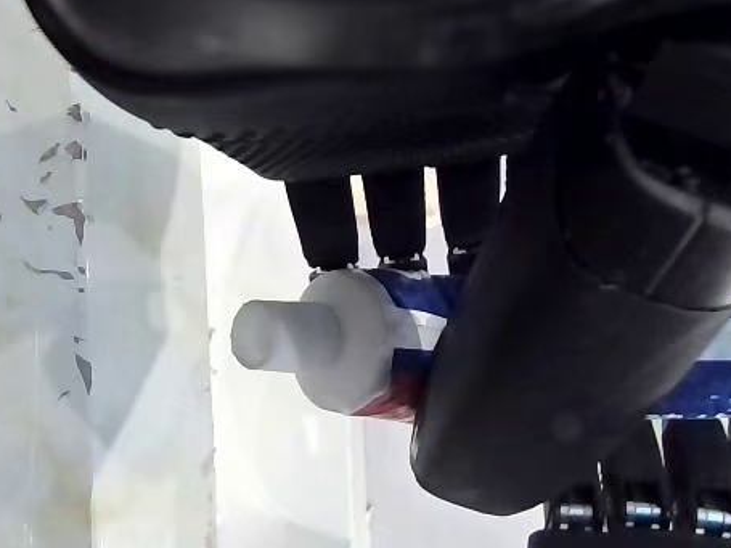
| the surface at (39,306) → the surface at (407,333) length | 12.9 cm |
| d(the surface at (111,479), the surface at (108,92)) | 14.6 cm |
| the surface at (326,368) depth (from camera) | 8.7 cm |
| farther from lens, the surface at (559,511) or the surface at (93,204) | the surface at (93,204) |
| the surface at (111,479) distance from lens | 16.3 cm |
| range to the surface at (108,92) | 5.9 cm |
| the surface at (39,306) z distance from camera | 16.3 cm |
